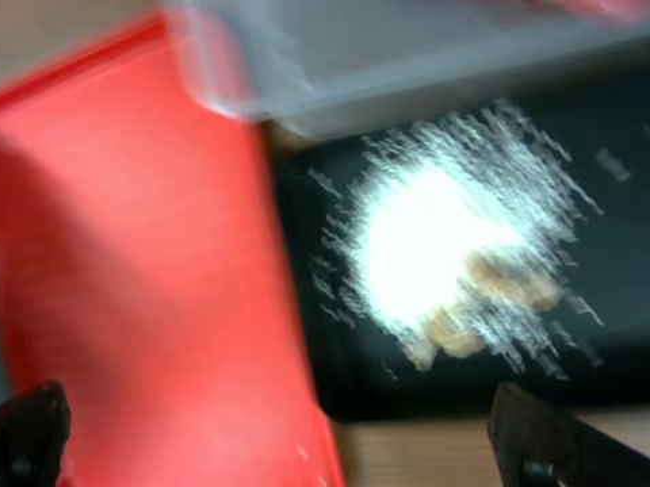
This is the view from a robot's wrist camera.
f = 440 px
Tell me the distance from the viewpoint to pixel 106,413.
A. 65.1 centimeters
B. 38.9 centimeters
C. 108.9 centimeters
B. 38.9 centimeters
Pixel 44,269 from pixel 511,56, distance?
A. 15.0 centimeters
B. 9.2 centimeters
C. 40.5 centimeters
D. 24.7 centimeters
C. 40.5 centimeters
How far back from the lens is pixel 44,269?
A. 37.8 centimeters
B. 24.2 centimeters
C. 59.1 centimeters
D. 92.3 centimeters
A. 37.8 centimeters
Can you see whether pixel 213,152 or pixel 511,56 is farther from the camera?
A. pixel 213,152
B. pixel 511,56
A. pixel 213,152
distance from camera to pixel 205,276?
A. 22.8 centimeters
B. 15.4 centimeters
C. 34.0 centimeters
C. 34.0 centimeters
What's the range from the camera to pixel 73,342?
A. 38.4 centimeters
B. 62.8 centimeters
A. 38.4 centimeters
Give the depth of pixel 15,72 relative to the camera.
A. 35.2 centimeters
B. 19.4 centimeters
A. 35.2 centimeters
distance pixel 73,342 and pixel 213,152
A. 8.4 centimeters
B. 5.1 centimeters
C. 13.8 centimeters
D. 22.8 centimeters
D. 22.8 centimeters
